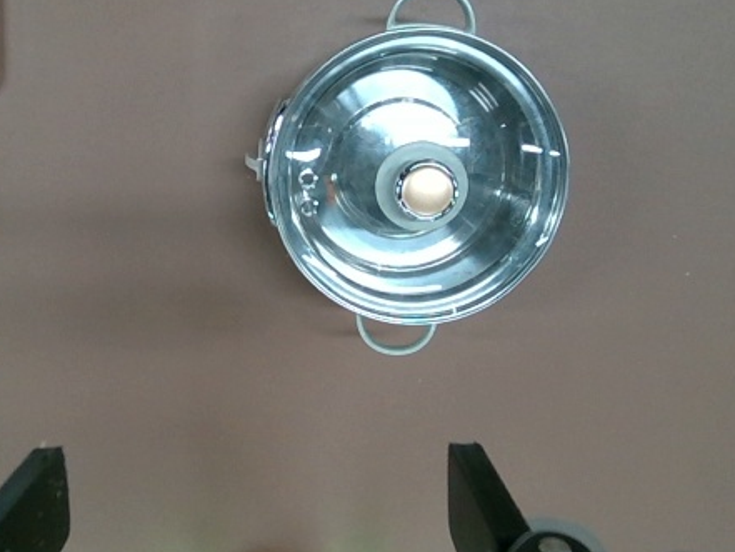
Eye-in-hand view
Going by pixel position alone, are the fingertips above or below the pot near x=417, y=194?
below
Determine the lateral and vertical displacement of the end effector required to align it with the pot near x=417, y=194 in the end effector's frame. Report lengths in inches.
3.9 inches to the right, 1.7 inches up
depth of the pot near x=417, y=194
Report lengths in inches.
18.6 inches
